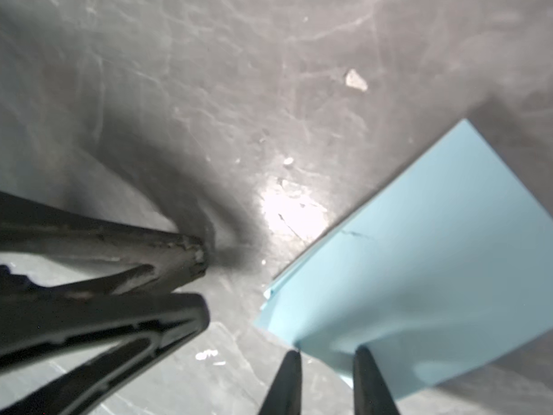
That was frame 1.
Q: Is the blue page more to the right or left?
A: right
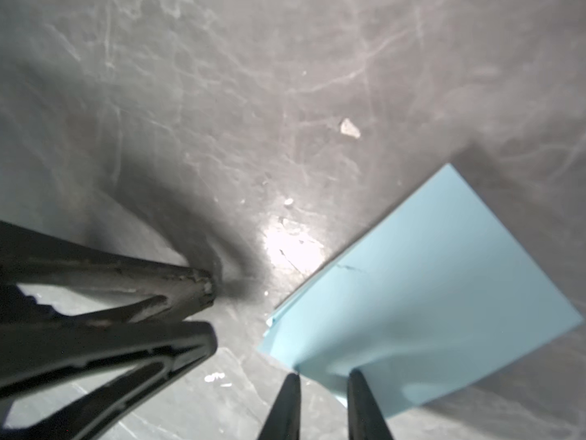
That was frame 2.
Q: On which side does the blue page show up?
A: right
